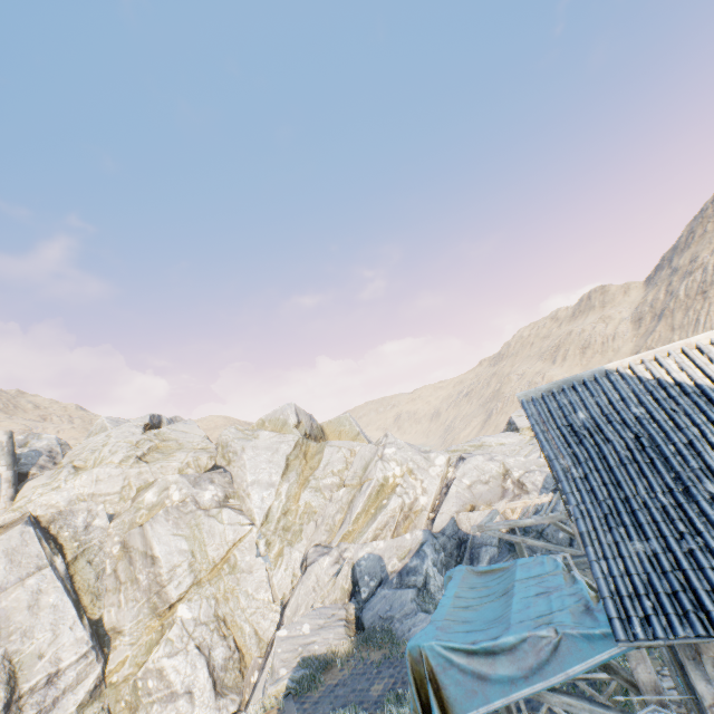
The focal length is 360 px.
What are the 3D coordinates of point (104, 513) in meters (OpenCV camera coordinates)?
(-17.12, 10.62, 24.19)

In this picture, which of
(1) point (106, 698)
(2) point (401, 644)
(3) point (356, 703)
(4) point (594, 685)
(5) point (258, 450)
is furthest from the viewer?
(5) point (258, 450)

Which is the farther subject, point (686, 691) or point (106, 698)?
point (106, 698)

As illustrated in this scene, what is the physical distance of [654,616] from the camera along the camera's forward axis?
3936mm

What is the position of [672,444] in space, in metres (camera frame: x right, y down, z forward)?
(4.56, 1.27, 5.16)

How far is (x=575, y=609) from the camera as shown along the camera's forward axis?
5.41 meters

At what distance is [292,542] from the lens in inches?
867

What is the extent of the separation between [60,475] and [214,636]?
15.4m

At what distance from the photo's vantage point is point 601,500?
505cm

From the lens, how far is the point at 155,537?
72.0 feet

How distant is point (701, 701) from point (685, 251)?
105m

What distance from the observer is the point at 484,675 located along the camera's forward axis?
525cm

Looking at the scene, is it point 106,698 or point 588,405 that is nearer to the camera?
point 588,405

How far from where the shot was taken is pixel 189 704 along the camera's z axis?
1717 cm

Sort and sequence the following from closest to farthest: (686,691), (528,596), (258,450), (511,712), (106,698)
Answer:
(686,691)
(528,596)
(511,712)
(106,698)
(258,450)

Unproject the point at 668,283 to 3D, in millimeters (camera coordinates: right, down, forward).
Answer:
(66217, -15518, 75812)

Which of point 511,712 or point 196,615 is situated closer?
point 511,712

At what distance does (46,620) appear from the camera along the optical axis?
19.2m

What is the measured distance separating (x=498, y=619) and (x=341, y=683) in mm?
8116

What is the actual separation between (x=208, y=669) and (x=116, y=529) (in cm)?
1092

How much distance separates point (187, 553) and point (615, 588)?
77.8 feet

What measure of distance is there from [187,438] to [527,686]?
30637 millimetres

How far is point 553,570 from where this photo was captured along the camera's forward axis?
267 inches
